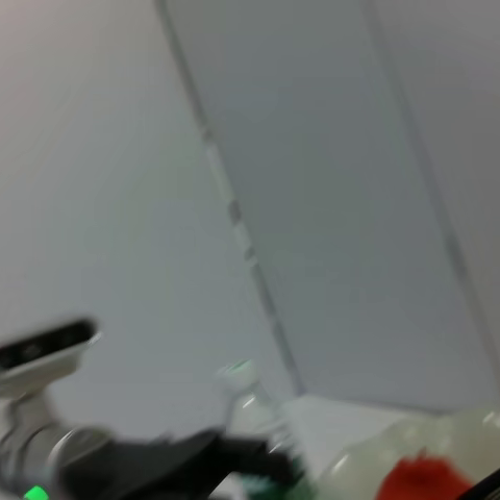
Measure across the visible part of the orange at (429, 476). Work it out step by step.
Physical size ≈ 5.6 cm
Opposite edges: (388, 476), (463, 476)
Size in pixels = 463 − 388 = 75 px
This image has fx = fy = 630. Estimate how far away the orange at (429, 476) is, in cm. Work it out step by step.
Distance = focal length × physical size / size in pixels = 630 × 5.6 / 75 = 47.0 cm
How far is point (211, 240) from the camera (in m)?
0.992
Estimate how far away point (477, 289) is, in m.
0.646
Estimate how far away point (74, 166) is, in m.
0.926
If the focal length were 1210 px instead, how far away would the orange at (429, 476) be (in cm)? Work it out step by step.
Distance = focal length × physical size / size in pixels = 1210 × 5.6 / 75 = 90.3 cm
